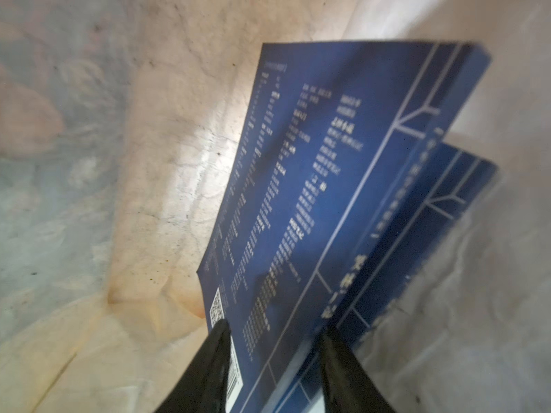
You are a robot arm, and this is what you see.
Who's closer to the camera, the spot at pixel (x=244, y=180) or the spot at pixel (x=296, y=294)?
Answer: The nearer one is the spot at pixel (x=296, y=294).
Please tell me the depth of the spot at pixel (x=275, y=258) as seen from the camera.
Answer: The camera is 98 millimeters from the spot at pixel (x=275, y=258).
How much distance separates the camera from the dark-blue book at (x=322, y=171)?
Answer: That's 79 millimeters.
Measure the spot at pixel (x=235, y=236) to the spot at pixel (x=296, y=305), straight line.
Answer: It's about 59 millimeters.
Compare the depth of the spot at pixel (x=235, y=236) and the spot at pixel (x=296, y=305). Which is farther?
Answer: Probably the spot at pixel (x=235, y=236).
